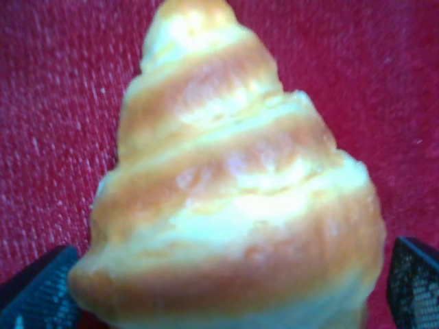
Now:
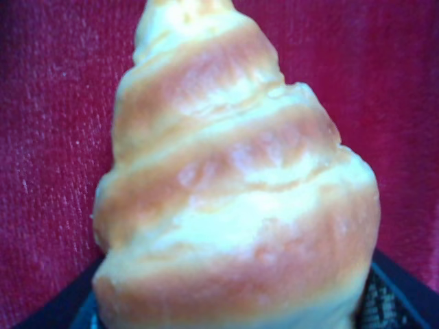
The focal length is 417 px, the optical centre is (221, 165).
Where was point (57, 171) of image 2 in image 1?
[78, 128]
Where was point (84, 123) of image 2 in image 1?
[111, 64]
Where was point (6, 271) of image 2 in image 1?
[15, 253]
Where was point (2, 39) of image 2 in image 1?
out of view
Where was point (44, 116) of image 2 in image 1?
[59, 53]
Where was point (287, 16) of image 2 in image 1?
out of view
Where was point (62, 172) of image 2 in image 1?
[83, 129]
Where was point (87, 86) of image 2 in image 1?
[115, 13]
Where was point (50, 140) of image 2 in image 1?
[67, 85]
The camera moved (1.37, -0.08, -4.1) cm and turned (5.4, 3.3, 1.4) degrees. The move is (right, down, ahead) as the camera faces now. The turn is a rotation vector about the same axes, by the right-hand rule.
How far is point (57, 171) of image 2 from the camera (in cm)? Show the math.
Match in image 1: (78, 128)
Lens distortion: small
Without the rotation = (78, 128) rotated by (-5.4, -3.3, -1.4) degrees = (51, 171)
Shift in x = 51 - 57 = -6 px, too small to triangulate
Estimated depth ~ 16.4 cm
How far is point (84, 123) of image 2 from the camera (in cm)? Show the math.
Match in image 1: (111, 64)
Lens distortion: small
Without the rotation = (111, 64) rotated by (-5.4, -3.3, -1.4) degrees = (85, 106)
Shift in y = 106 - 123 = -17 px
Pixels from centre = 106 - 165 = -59 px
Depth = (focal length * move down - pixels from centre * move ahead) / shift = (417 * (-0.08) - (-59) * (-4.1)) / (-17) = (-33.36 - 241.9) / (-17) = -275.26 / (-17) = 16.2 cm
